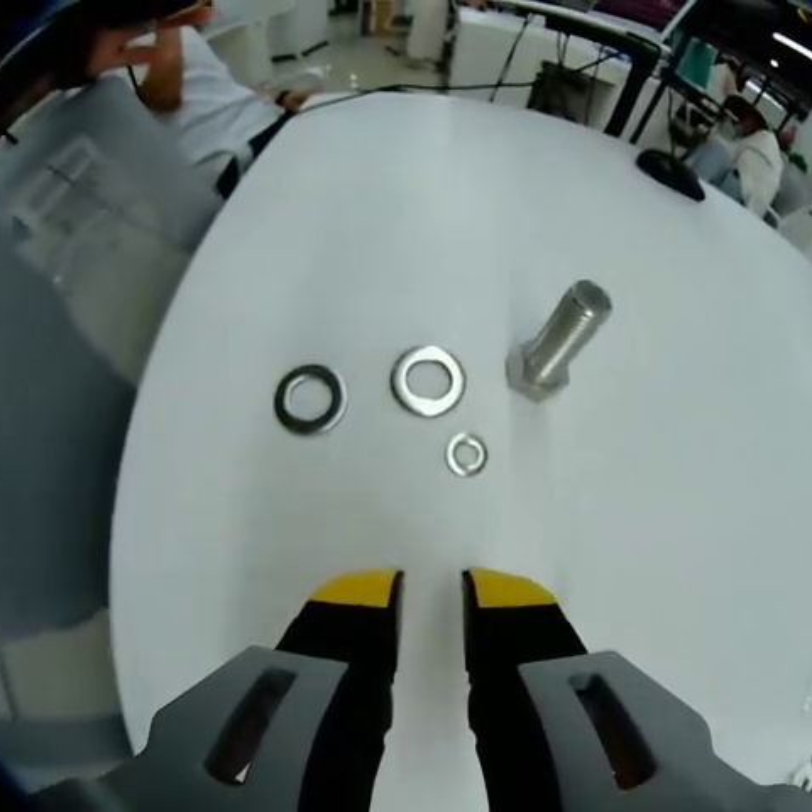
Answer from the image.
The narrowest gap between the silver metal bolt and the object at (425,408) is 0.022 metres.
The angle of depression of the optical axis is 68 deg.
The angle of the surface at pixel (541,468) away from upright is 90 deg.
